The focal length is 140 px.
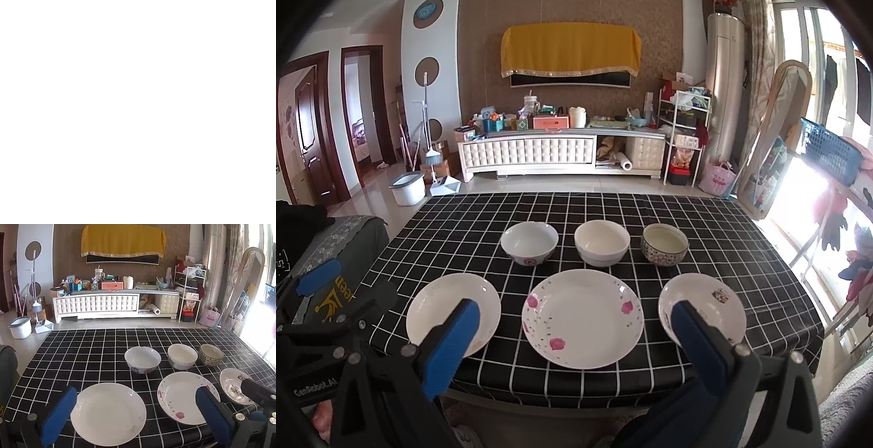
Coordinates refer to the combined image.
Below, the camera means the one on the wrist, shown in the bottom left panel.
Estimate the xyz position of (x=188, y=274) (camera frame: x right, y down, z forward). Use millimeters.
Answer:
(700, -852, 1720)

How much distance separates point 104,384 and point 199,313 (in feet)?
6.773

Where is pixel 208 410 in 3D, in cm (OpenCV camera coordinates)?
(5.2, 5.4, 8.3)

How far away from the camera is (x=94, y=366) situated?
1.523ft

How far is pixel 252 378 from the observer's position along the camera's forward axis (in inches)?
17.29

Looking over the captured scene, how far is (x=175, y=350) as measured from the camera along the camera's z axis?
51.3cm

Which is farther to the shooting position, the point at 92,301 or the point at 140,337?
the point at 92,301

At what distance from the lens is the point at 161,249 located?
177.4 cm

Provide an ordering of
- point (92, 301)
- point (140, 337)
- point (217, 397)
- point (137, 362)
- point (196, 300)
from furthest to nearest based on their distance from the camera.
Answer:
point (196, 300)
point (92, 301)
point (140, 337)
point (137, 362)
point (217, 397)

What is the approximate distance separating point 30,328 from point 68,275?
3.134ft

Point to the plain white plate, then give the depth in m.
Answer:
[108,413], 0.302 m

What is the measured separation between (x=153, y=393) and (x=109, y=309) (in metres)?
1.583

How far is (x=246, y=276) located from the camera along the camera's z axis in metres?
1.710

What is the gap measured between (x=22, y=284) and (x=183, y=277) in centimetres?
252.1

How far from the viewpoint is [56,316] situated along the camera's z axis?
168.4 cm

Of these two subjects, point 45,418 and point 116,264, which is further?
point 116,264

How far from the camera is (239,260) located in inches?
59.05

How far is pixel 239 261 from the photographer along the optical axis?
1.506 meters
